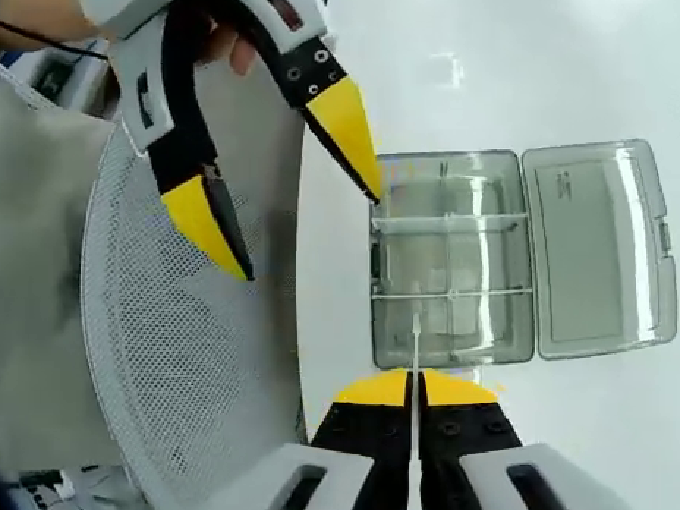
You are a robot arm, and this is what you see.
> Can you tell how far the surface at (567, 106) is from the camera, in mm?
Its depth is about 231 mm.
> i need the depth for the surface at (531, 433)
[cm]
Depth: 20.7 cm.
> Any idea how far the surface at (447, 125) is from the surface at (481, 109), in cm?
~4.1 cm
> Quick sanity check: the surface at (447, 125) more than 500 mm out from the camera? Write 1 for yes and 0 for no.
0
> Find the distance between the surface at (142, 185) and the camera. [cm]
Roughly 22.0 cm.
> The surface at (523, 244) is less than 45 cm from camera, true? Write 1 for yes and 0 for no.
1
